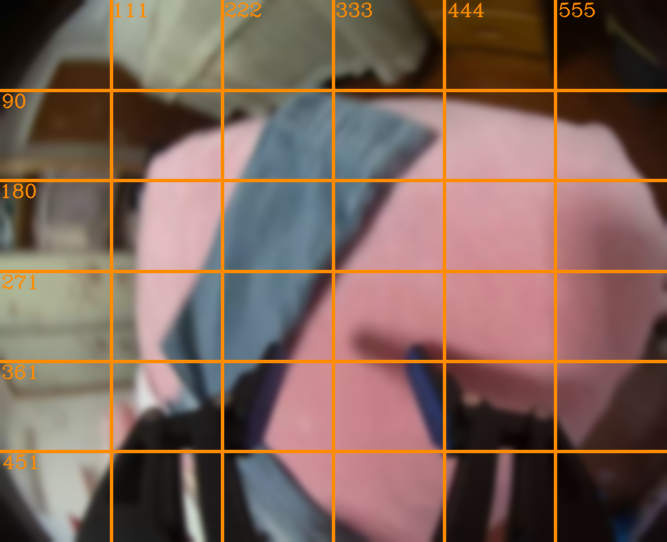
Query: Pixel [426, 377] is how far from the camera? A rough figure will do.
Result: approx. 88 mm
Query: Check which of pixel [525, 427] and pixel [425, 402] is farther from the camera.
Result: pixel [425, 402]
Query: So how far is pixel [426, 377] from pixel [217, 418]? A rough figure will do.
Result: approx. 75 mm
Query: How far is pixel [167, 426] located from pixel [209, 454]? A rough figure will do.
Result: approx. 22 mm
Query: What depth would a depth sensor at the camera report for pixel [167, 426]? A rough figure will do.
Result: approx. 55 mm
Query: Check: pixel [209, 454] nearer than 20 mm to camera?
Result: no
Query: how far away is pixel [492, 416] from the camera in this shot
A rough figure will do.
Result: approx. 58 mm
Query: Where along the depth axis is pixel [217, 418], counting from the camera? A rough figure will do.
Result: approx. 59 mm
